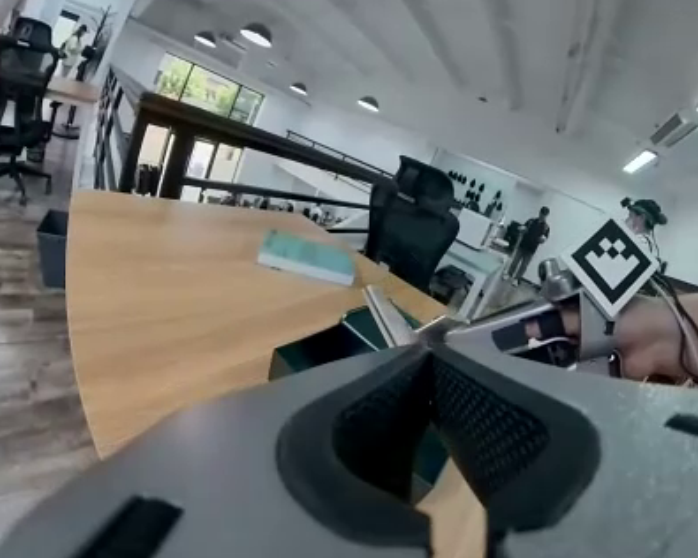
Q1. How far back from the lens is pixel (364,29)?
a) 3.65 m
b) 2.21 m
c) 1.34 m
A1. a

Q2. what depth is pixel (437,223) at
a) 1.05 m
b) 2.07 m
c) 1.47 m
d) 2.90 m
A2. a

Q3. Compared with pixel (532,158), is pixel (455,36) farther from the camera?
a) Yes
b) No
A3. b

